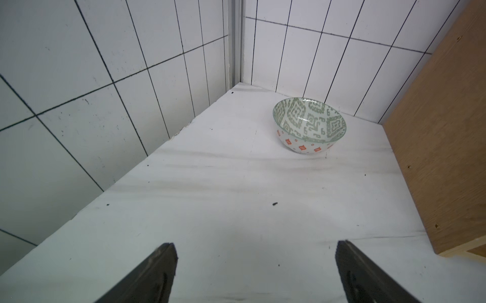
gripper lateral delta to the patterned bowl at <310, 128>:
11.0 cm right
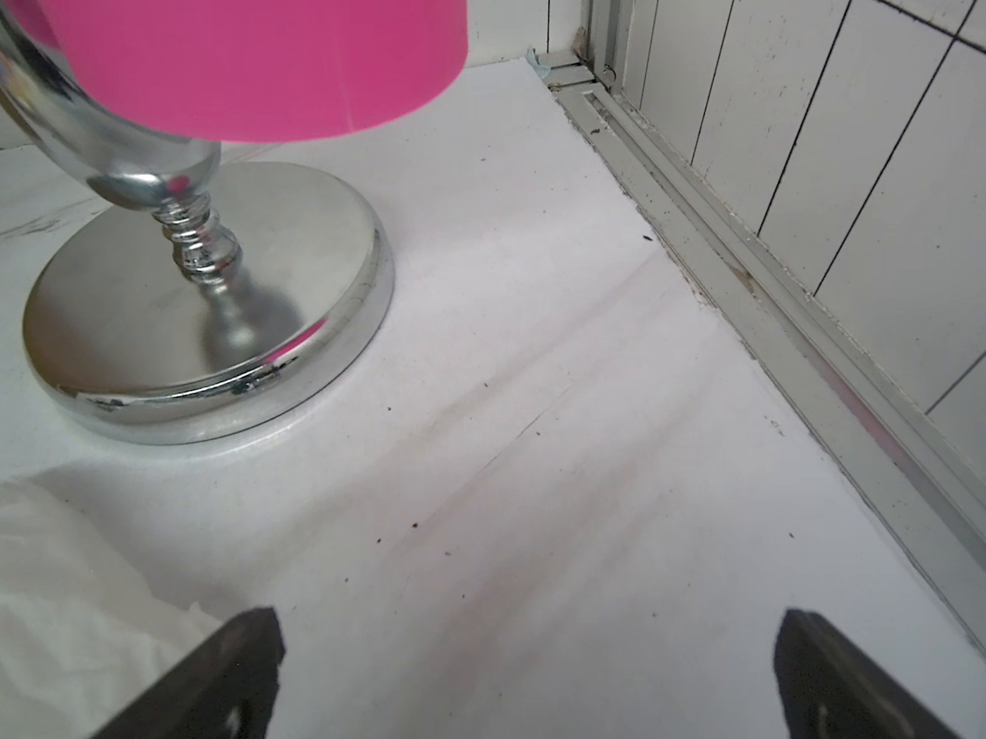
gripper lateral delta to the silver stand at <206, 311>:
13.5 cm left
